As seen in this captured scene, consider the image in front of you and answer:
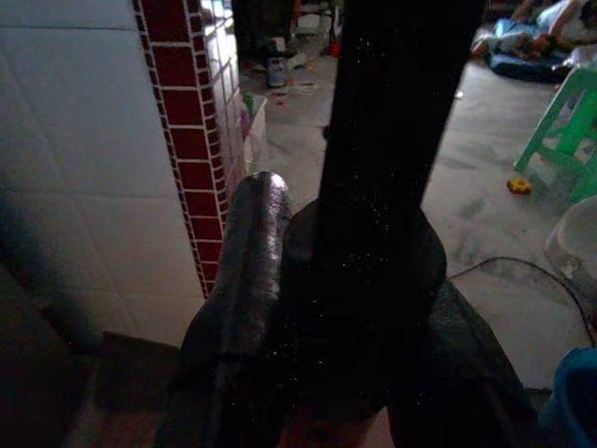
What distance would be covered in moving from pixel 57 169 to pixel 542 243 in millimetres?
1252

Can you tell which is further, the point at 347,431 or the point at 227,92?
the point at 227,92

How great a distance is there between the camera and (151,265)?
653mm

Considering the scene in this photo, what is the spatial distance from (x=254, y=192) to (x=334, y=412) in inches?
1.98

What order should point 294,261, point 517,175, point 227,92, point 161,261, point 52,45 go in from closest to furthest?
point 294,261, point 52,45, point 227,92, point 161,261, point 517,175

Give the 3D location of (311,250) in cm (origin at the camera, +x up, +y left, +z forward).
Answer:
(-0.4, -0.2, 5.8)

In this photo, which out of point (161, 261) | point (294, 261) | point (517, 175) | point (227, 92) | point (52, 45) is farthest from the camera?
point (517, 175)

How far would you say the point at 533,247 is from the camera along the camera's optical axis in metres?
1.145

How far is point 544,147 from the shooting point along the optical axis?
1.371 metres

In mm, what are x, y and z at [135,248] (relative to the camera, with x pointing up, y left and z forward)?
(-41, 268, 628)

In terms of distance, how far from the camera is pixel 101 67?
425 millimetres

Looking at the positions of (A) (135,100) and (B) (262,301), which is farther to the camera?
(A) (135,100)

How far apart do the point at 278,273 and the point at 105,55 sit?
450mm

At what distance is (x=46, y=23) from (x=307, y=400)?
1.601ft

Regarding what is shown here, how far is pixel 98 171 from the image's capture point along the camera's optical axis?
52.5 centimetres

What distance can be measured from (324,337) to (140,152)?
49.8 cm

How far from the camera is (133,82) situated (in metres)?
0.433

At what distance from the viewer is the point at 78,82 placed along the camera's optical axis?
17.37 inches

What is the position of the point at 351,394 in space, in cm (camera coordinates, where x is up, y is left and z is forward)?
(-3.1, -1.0, 7.0)

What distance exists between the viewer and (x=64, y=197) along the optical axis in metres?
0.564

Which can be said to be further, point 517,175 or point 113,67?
point 517,175

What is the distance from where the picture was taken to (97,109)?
1.514 feet

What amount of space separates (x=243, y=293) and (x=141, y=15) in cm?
42.5
